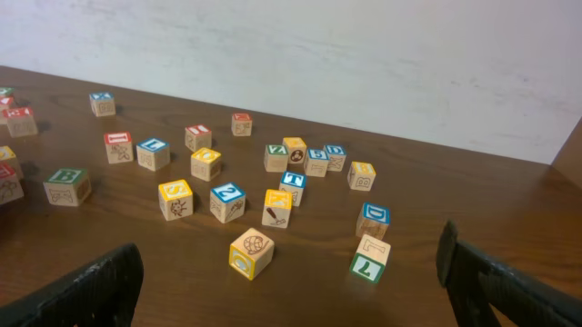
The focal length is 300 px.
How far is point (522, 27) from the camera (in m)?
0.510
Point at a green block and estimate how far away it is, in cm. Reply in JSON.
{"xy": [366, 268], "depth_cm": 29.4}
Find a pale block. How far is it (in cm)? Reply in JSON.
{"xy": [227, 194], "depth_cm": 32.9}
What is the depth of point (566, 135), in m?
0.605
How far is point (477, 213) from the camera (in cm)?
44.0
